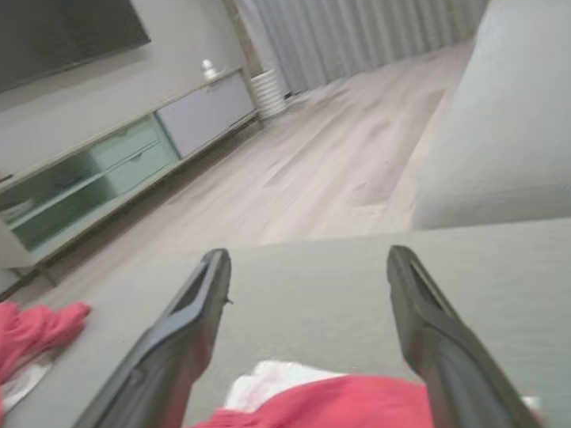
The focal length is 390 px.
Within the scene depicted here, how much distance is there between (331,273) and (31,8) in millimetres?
2473

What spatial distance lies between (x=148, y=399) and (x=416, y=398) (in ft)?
0.435

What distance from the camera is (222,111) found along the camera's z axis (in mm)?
2783

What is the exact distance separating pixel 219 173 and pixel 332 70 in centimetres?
197.0

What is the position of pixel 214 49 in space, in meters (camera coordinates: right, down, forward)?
(-0.574, -1.332, 3.231)

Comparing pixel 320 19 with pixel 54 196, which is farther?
pixel 320 19

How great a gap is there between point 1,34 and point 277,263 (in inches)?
89.57

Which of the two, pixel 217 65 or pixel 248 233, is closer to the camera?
pixel 248 233

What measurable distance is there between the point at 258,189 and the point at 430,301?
5.901ft

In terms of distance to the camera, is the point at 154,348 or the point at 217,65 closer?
the point at 154,348

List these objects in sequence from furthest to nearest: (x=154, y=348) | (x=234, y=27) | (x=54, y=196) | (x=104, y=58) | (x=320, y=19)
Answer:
(x=320, y=19) → (x=234, y=27) → (x=104, y=58) → (x=54, y=196) → (x=154, y=348)

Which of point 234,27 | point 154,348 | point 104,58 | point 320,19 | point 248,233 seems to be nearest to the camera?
point 154,348

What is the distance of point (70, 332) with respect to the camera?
44.5 cm

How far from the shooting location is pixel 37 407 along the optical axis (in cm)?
35.2

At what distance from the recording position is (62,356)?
42.3cm

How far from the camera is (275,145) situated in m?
2.519

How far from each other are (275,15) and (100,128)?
2201 mm

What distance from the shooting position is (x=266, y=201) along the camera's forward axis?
5.548 feet

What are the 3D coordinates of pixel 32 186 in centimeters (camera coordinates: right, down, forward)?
(-124.4, -13.5, 196.5)

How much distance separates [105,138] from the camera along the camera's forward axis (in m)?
2.067

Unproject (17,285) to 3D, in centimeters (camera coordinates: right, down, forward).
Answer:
(-136.2, 36.4, 201.0)

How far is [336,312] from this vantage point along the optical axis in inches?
11.33

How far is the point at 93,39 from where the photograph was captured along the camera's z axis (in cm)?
233.7
